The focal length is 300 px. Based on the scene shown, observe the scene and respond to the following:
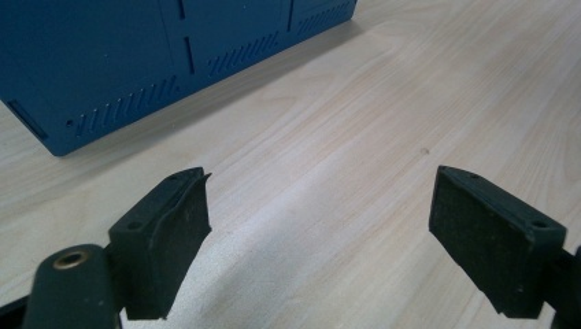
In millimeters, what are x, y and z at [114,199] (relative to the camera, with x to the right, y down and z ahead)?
(-90, 18, 151)

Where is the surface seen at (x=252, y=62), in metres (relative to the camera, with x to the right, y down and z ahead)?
(-0.028, -0.075, 0.217)

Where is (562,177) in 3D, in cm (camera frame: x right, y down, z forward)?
(18.3, 0.9, 19.9)

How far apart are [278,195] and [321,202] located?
2.4 centimetres

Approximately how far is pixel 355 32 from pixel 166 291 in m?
0.259

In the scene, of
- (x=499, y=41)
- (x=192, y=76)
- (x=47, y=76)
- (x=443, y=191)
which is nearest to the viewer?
(x=443, y=191)

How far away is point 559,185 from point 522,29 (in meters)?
0.202

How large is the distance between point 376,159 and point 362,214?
4.0 centimetres

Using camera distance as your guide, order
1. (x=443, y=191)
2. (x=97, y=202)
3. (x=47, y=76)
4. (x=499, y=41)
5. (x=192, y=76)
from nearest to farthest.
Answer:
1. (x=443, y=191)
2. (x=47, y=76)
3. (x=97, y=202)
4. (x=192, y=76)
5. (x=499, y=41)

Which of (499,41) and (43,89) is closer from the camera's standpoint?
(43,89)

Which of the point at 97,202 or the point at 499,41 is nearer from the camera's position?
the point at 97,202

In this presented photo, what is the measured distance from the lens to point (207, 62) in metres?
0.186

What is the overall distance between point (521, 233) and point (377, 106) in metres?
0.162

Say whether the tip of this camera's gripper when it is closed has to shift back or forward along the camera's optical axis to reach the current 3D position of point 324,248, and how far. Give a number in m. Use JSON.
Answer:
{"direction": "forward", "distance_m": 0.037}

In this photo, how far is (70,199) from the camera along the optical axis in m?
0.148

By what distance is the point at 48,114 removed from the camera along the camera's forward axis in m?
0.137

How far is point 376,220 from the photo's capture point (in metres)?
0.163

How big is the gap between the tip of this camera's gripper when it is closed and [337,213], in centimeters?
5.5

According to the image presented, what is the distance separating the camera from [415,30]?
10.97 inches

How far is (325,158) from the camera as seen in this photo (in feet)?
0.597

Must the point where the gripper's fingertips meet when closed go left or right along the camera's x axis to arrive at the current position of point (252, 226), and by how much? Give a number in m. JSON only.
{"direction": "left", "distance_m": 0.029}

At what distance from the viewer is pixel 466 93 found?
23.5 cm

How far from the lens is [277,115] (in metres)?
0.196

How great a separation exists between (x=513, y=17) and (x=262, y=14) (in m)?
0.295

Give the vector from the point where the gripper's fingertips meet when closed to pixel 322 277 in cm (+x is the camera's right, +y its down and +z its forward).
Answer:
(0.6, 4.7, 2.9)

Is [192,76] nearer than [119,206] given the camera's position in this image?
No

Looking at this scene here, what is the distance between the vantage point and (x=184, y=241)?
0.080 metres
